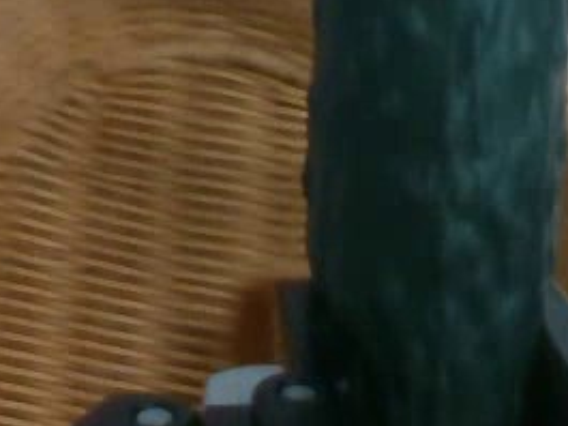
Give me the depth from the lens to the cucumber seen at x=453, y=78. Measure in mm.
146

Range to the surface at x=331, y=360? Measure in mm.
150

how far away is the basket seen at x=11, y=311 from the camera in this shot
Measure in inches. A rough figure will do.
17

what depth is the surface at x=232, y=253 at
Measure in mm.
421

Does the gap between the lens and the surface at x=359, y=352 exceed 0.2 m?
No

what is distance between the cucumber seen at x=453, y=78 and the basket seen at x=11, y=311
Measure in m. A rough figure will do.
0.30

